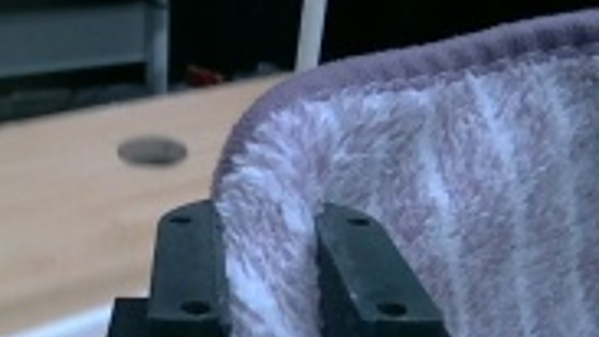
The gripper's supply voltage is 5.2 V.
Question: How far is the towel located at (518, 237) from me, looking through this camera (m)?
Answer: 0.120 m

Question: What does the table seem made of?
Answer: Light wood

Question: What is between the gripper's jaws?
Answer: A fluffy striped cloth

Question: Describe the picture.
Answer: A dark gripper holds the edge of a fluffy, pale purple-grey striped cloth, with a light wooden surface with a round hole behind it.

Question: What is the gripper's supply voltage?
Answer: The gripper's supply voltage is 5.2 V.

